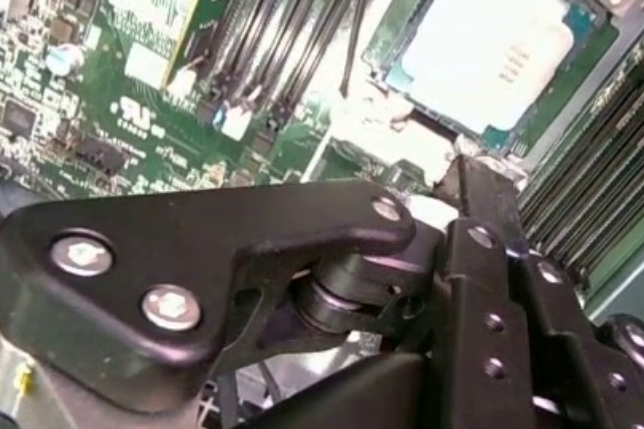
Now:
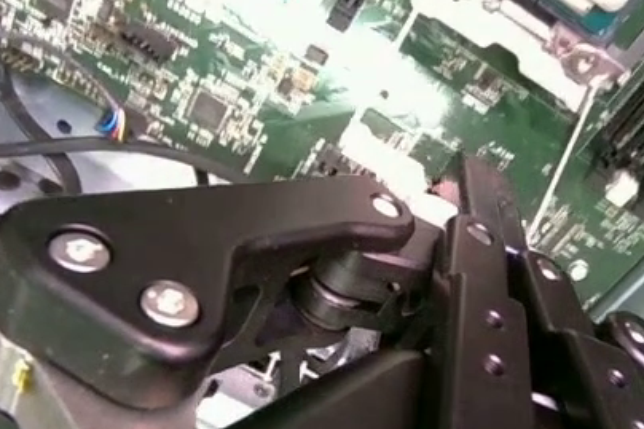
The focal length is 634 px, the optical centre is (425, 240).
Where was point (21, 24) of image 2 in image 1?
out of view
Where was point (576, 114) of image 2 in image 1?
hidden
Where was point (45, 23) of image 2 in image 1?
[11, 138]
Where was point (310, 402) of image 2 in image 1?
on the gripper
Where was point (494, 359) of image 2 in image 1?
on the gripper
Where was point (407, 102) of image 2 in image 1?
hidden
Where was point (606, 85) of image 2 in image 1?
hidden
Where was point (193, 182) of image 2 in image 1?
hidden
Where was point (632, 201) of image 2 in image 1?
hidden
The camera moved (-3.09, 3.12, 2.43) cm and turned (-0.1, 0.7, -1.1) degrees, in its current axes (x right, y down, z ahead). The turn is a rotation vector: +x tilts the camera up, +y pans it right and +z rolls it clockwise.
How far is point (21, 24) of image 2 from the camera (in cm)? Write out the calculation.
Match in image 1: out of view, so can't triangulate
Depth ≈ 21.1 cm
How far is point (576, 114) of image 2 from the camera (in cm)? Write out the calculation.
Match in image 1: hidden, so can't triangulate
Depth ≈ 21.2 cm
